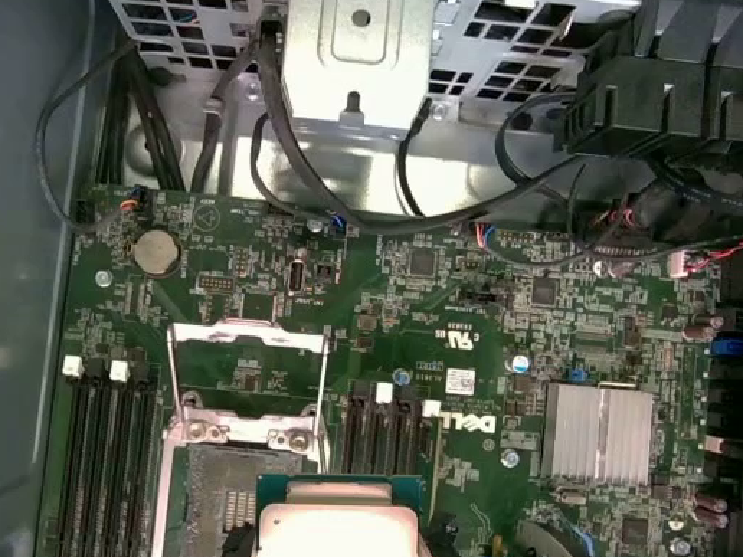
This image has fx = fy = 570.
Which direction on screen, down or up, brings the heatsink to the chip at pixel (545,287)?
=> up
Is the heatsink narrow enough to go between the gripper's fingers at their full opening of 2.2 cm? Return a boolean.
=> false
answer left or right: which way must the chip move to be horizontally centred in the image?
=> left
